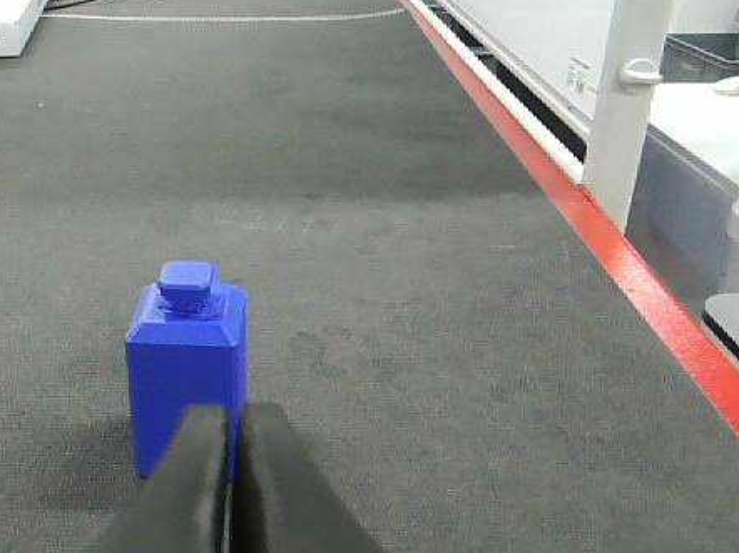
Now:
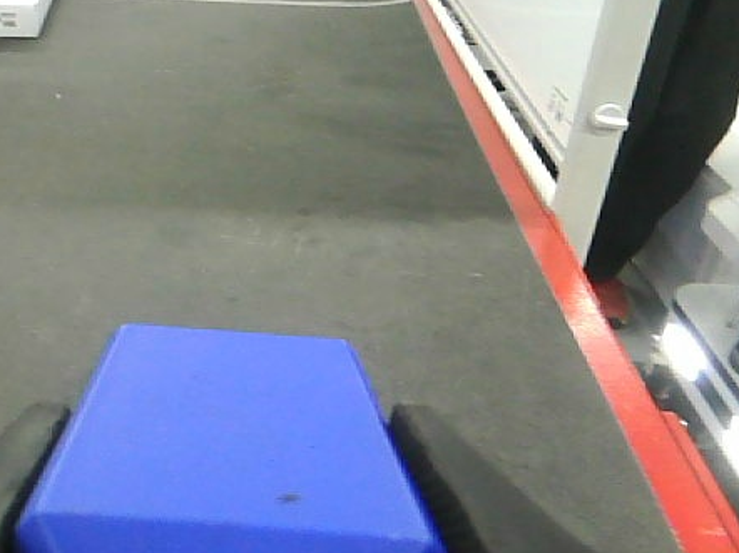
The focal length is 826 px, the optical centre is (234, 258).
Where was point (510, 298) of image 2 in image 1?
[551, 267]
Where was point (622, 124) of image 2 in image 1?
[656, 78]
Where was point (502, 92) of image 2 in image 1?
[510, 82]
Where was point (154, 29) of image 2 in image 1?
[142, 45]
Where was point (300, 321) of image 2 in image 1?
[314, 300]
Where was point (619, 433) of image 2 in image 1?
[702, 398]
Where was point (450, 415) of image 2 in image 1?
[499, 387]
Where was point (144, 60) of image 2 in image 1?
[132, 71]
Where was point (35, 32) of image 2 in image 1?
[17, 51]
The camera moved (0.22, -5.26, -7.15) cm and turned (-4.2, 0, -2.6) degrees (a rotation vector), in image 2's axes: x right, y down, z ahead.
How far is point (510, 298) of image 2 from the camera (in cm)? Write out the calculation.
Same point in image 1: (551, 267)
Lens distortion: small
Without the rotation = (551, 267) rotated by (4.2, 0, 2.6) degrees = (552, 221)
Disparity in y = 221 - 298 = -77 px
Pixels from centre = 221 - 258 = -37 px
Depth = (focal length · move down - pixels from centre · move ahead) / disparity = (826 · (-5.26) - (-37) · (-7.15)) / (-77) = (-4344.76 - 264.55) / (-77) = -4609.31 / (-77) = 59.9 cm
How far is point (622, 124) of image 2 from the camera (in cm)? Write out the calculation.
Same point in image 1: (656, 78)
Lens distortion: small
Without the rotation = (656, 78) rotated by (4.2, 0, 2.6) degrees = (673, 33)
Disparity in y = 33 - 124 = -91 px
Pixels from centre = 33 - 258 = -225 px
Depth = (focal length · move down - pixels from centre · move ahead) / disparity = (826 · (-5.26) - (-225) · (-7.15)) / (-91) = (-4344.76 - 1608.75) / (-91) = -5953.51 / (-91) = 65.4 cm
